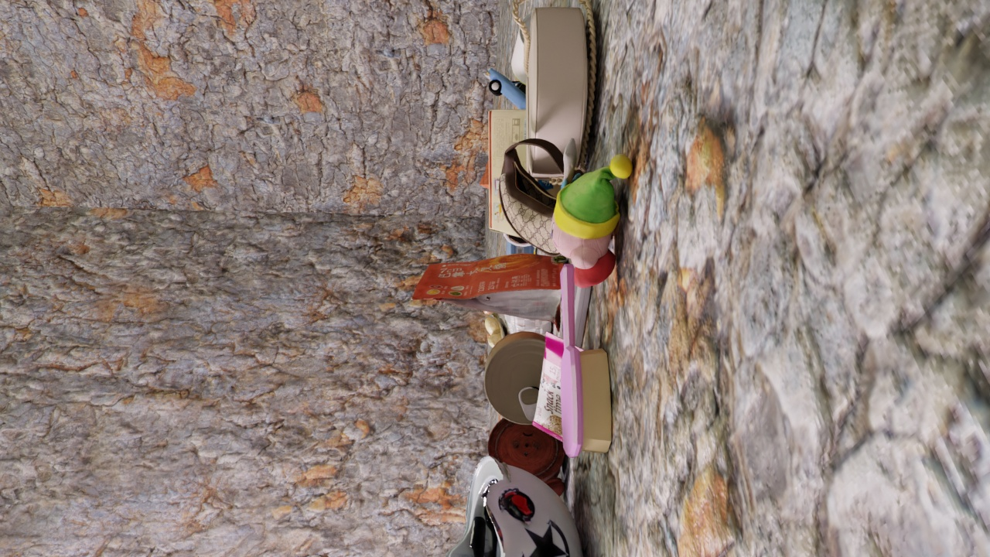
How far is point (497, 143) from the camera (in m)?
1.14
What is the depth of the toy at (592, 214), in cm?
75.5
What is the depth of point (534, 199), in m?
0.86
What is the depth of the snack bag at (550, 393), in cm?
95.1
